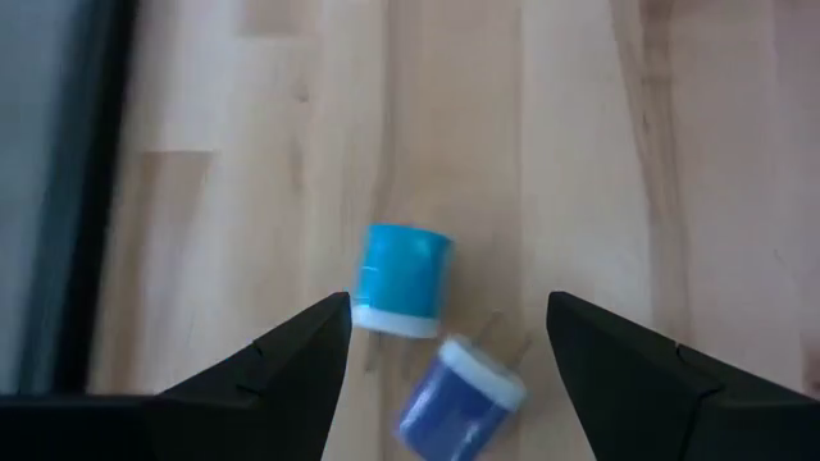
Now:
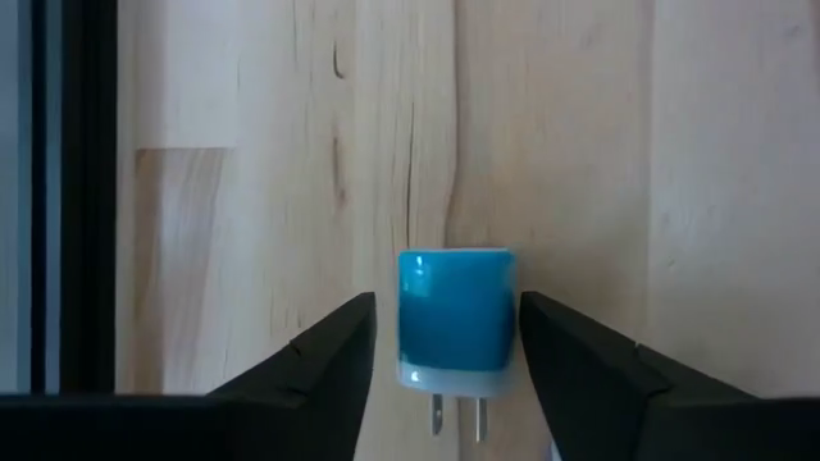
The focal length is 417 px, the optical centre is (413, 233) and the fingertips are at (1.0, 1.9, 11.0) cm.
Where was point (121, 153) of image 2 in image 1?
[128, 154]
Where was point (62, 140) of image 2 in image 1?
[86, 138]
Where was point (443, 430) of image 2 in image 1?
[373, 367]
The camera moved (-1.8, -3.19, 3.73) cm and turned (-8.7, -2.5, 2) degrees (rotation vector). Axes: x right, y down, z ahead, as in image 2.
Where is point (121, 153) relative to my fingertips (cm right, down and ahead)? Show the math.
Same point in image 1: (128, 154)
Lens distortion: small
With the camera's turn undone = (128, 154) rotated by (8.7, 2.5, -2) degrees = (140, 99)
Disparity in y = 99 − 153 = -54 px
Pixels from centre = 99 − 233 = -134 px
Depth = (focal length × move down − pixels from centre × move ahead) / disparity = (417 × (-3.19) − (-134) × 3.73) / (-54) = (-1330.23 − (-499.82)) / (-54) = -830.41 / (-54) = 15.4 cm
Right of the camera = (x − centre x) × depth / focal length = (121 − 413) × 15.4 / 417 = -10.8 cm
Down from the camera = (y − centre y) × depth / focal length = (153 − 233) × 15.4 / 417 = -3.0 cm
From the fingertips = (right, down, depth) − fingertips = (-10.8, -3.0, 15.4) − (1.0, 1.9, 11.0) = (-11.8, -4.9, 4.4) cm
Between the fingers? no
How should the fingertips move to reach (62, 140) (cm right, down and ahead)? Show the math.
Same point in image 1: (86, 138)
Lens distortion: small
With the camera's turn undone = (86, 138) rotated by (8.7, 2.5, -2) degrees = (97, 85)
Disparity in y = 85 − 140 = -55 px
Pixels from centre = 85 − 233 = -148 px
Depth = (focal length × move down − pixels from centre × move ahead) / disparity = (417 × (-3.19) − (-148) × 3.73) / (-55) = (-1330.23 − (-552.04)) / (-55) = -778.19 / (-55) = 14.1 cm
Right of the camera ≈ -12.1 cm
Down from the camera ≈ -3.2 cm
From the fingertips = (right, down, depth) − fingertips = (-12.1, -3.2, 14.1) − (1.0, 1.9, 11.0) = (-13.1, -5.1, 3.1) cm
Between the fingers? no
